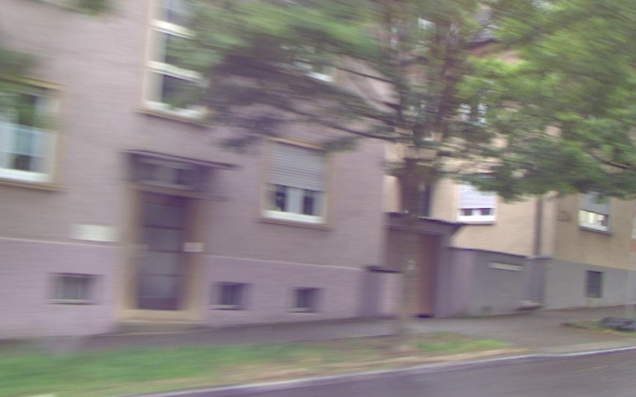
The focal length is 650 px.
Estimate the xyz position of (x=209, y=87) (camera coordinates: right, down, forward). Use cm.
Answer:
(-156, -152, 934)

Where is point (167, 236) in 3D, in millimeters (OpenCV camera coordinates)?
(-3147, 755, 13326)

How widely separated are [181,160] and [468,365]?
590 cm

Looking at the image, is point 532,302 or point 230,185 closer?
point 230,185

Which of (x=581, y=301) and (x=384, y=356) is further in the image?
(x=581, y=301)

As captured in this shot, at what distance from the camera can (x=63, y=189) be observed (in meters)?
10.8

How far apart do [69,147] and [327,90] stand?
15.5ft

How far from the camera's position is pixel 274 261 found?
44.5ft

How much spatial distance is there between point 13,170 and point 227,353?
4.79 m

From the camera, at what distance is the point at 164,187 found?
11980mm

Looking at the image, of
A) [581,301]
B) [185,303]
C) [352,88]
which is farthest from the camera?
[581,301]

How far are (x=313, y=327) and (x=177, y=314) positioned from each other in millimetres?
2627

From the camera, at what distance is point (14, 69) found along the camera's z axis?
7569 millimetres

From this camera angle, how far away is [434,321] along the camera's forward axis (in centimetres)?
1449

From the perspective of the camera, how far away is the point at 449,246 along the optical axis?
1722cm

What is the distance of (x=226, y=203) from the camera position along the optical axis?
12.9 metres

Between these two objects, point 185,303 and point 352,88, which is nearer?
point 352,88

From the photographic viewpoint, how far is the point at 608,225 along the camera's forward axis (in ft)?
71.3

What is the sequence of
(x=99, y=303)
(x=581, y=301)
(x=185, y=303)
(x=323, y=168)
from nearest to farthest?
(x=99, y=303)
(x=185, y=303)
(x=323, y=168)
(x=581, y=301)

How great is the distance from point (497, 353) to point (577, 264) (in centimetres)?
1096

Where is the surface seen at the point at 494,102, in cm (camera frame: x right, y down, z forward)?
(360, -190, 1410)

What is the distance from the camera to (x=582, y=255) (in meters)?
20.5

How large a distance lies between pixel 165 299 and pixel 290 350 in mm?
3631
